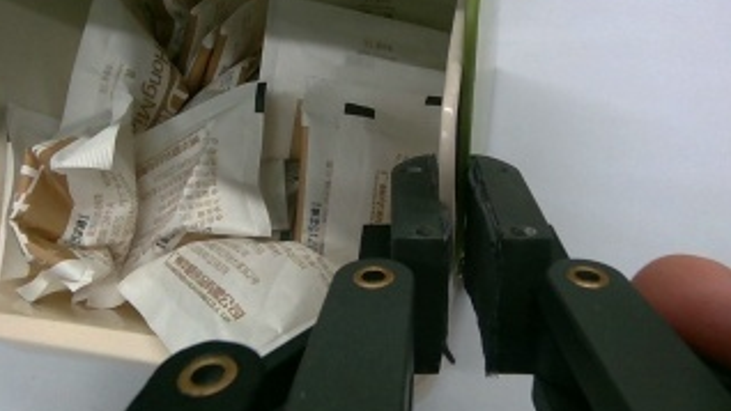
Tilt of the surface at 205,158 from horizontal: 23°
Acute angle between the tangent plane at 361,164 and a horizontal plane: 28°
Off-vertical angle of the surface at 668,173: 90°
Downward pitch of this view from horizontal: 55°
